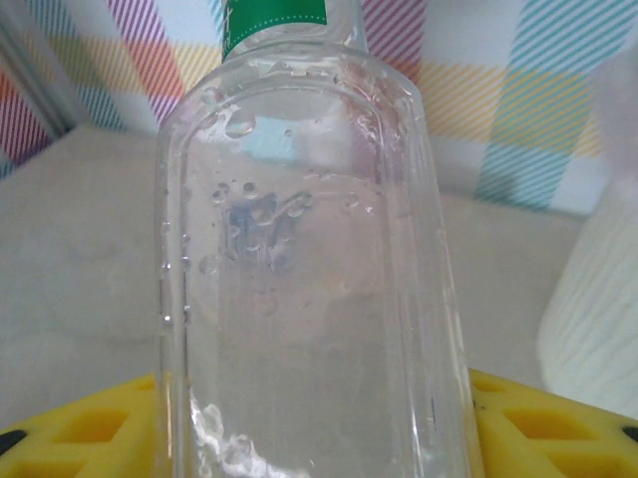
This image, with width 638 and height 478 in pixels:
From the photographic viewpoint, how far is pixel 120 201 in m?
0.58

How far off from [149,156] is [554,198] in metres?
0.60

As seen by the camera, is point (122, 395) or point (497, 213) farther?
point (497, 213)

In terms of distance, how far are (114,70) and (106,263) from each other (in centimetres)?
33.4

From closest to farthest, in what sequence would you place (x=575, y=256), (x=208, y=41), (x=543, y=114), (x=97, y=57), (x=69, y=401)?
(x=575, y=256), (x=69, y=401), (x=543, y=114), (x=208, y=41), (x=97, y=57)

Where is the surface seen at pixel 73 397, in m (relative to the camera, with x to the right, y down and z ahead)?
(-0.235, 0.154, 0.378)

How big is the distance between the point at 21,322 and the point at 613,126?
1.866 ft

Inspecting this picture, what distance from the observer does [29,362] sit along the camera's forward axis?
0.41 meters

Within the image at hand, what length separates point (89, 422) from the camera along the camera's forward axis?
0.229 ft

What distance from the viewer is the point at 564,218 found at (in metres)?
0.47

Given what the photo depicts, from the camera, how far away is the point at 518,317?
15.23 inches

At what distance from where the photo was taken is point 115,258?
499mm

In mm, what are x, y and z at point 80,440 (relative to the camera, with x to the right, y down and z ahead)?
(-42, 36, 69)

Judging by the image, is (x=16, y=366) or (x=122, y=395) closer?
(x=122, y=395)

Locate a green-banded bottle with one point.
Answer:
[299, 249]

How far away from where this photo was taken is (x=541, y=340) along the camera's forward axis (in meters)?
0.35

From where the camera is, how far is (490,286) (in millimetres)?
414

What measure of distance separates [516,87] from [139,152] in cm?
56.9
